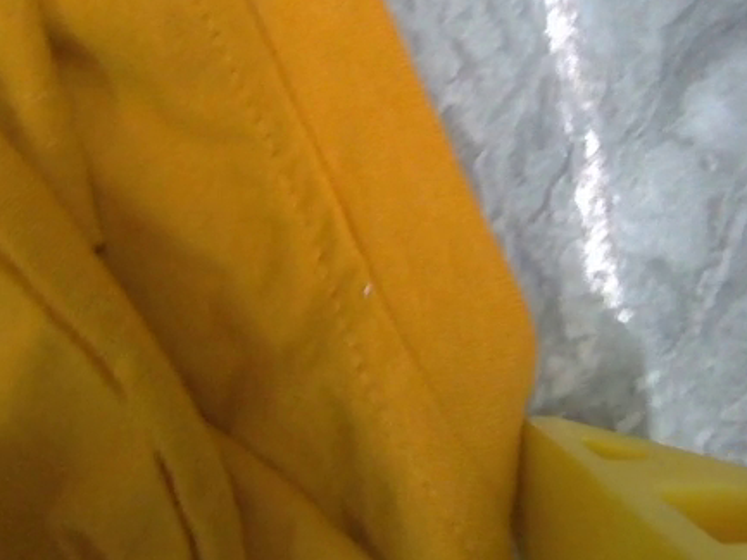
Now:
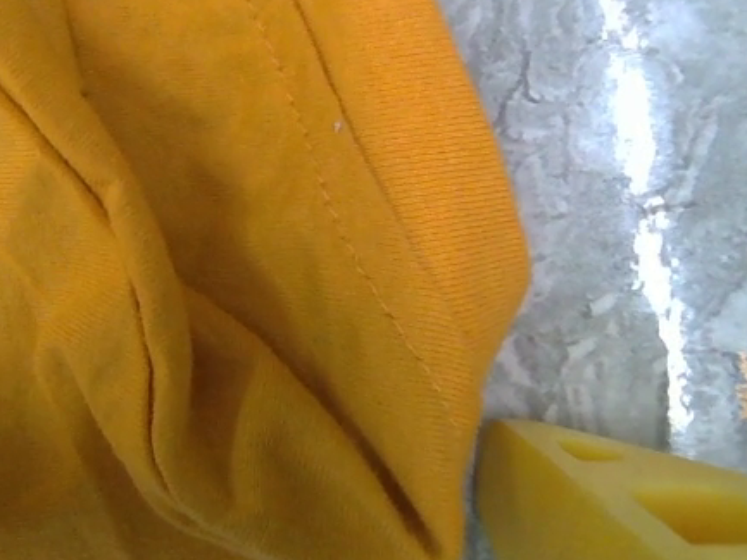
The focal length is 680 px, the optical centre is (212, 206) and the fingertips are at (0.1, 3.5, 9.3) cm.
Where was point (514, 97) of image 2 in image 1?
[558, 183]
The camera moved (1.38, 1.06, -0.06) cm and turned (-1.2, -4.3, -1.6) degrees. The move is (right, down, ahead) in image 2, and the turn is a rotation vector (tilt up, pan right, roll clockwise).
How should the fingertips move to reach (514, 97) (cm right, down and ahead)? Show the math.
In image 1: (558, 183)
Lens distortion: small
Corrected for the turn = (558, 183) rotated by (1.2, 4.3, 1.6) degrees = (626, 178)
Disparity in x = 626 - 514 = 112 px
Pixels from centre = 626 - 212 = 414 px
Depth = (focal length · move right - pixels from centre · move ahead) / disparity = (680 · 1.38 - 414 · (-0.06)) / 112 = (938.4 - (-24.84)) / 112 = 963.24 / 112 = 8.6 cm
Right of the camera = (x - centre x) · depth / focal length = (514 - 212) · 8.6 / 680 = 3.8 cm
Down from the camera = (y - centre y) · depth / focal length = (97 - 206) · 8.6 / 680 = -1.4 cm
Offset = (right, down, depth) - fingertips = (3.8, -1.4, 8.6) - (0.1, 3.5, 9.3) = (3.7, -4.9, -0.7) cm
Between the fingers? no
